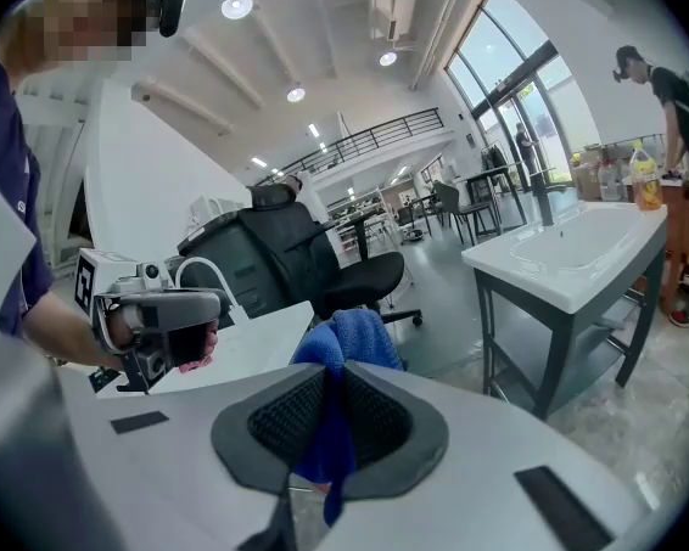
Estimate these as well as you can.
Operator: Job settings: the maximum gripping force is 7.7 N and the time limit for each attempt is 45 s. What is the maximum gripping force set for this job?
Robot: It is 7.7 N.
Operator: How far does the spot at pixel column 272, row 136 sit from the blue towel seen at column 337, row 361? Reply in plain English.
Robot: Approximately 711.1 centimeters.
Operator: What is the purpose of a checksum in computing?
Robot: A checksum is used to detect whether data has been altered or corrupted during storage or transmission.
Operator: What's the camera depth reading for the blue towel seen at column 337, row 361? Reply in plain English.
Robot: Its depth is about 10.4 centimeters.
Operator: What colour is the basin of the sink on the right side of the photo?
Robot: The basin of the sink is white.
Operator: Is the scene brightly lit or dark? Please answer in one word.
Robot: Bright.
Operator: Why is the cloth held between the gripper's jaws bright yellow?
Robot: The cloth held between the gripper's jaws is not yellow; it is blue.
